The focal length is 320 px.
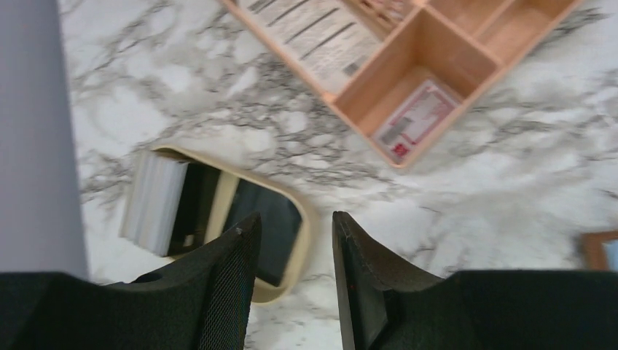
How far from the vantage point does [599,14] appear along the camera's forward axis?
0.24 metres

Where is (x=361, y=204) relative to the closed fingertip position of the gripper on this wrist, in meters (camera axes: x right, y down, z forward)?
(0.051, 0.004, 0.136)

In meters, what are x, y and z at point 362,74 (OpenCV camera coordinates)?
(0.033, -0.068, 0.206)

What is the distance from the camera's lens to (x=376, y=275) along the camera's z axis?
0.07 m

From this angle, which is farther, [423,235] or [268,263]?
[268,263]

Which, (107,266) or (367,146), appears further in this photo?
(107,266)

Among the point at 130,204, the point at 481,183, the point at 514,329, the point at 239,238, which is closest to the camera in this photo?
the point at 514,329

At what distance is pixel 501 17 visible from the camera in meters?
0.22

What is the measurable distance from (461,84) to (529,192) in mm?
102

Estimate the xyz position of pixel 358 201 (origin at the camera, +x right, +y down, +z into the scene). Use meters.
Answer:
(0.042, 0.020, 0.286)

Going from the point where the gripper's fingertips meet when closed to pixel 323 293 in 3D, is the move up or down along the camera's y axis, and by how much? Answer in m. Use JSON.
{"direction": "down", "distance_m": 0.087}

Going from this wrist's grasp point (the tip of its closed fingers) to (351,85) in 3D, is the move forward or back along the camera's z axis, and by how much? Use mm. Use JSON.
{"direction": "forward", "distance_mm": 58}

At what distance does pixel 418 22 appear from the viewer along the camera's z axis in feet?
0.66

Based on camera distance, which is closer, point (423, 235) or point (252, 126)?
point (423, 235)

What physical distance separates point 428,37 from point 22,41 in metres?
0.49

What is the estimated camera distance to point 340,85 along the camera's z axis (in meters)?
0.26

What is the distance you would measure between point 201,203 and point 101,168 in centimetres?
16.3

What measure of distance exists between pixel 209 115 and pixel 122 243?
182mm

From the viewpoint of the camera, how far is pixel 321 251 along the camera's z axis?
295 mm

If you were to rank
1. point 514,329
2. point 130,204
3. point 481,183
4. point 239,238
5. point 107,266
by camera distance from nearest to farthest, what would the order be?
1. point 514,329
2. point 239,238
3. point 481,183
4. point 130,204
5. point 107,266

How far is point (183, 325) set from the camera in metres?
0.06

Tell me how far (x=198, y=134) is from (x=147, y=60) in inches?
4.56

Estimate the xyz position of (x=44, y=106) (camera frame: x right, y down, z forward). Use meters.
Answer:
(-0.344, -0.094, 0.402)

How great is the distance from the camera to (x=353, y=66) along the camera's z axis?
267mm

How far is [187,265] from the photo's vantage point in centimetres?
8.4

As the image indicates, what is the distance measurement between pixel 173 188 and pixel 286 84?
5.68 inches

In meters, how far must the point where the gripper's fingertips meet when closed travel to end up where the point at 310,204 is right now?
0.15
